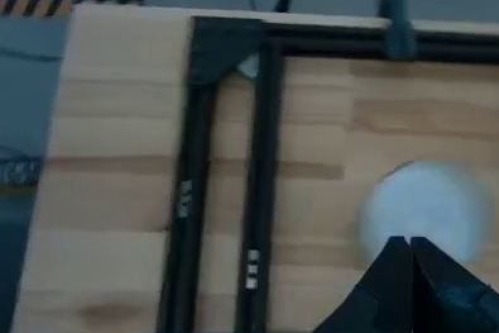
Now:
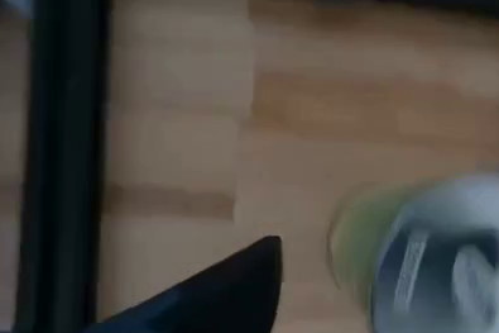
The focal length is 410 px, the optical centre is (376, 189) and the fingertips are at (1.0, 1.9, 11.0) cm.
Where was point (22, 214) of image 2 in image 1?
[247, 175]
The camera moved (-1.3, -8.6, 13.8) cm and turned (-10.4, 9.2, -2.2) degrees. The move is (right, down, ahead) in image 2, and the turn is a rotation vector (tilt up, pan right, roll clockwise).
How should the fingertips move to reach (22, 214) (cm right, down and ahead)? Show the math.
Match in image 1: (247, 175)
Lens distortion: small
Corrected for the turn = (247, 175) rotated by (10.4, -9.2, 2.2) degrees = (168, 89)
Disparity in x = 168 − 22 = 146 px
Pixels from centre = 168 − 376 = -208 px
Depth = (focal length × move right − pixels from centre × move ahead) / disparity = (410 × (-1.3) − (-208) × 13.8) / 146 = (-533 − (-2870.4)) / 146 = 2337.4 / 146 = 16.0 cm
Right of the camera ≈ -14.0 cm
Down from the camera ≈ 1.0 cm
Offset = (right, down, depth) − fingertips = (-14.0, 1.0, 16.0) − (1.0, 1.9, 11.0) = (-15.0, -0.9, 5.0) cm
Between the fingers? no
